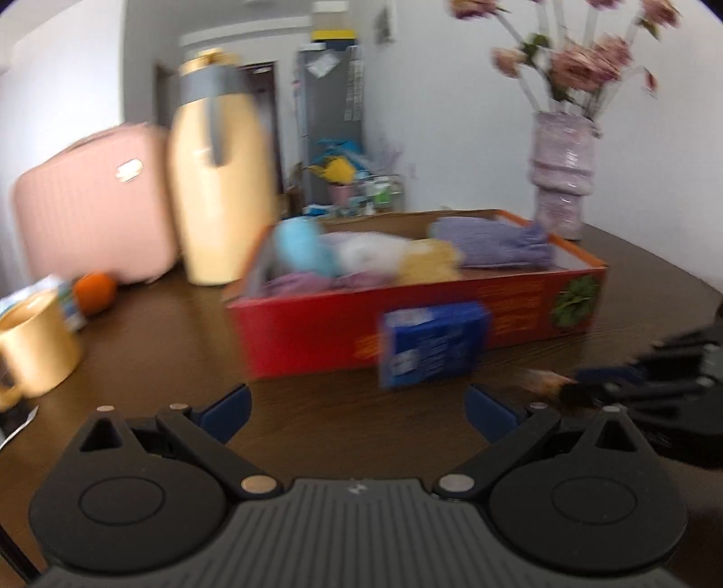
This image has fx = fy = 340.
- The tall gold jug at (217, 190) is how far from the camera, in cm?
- Roughly 36.2 centimetres.
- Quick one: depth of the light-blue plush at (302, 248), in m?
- It's roughly 0.298 metres from the lens.
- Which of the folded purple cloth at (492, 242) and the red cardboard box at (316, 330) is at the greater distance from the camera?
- The folded purple cloth is the more distant one.
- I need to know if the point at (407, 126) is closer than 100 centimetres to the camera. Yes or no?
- No.
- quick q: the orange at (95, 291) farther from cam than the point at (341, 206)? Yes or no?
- No.
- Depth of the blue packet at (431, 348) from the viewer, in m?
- Roughly 0.219 metres.
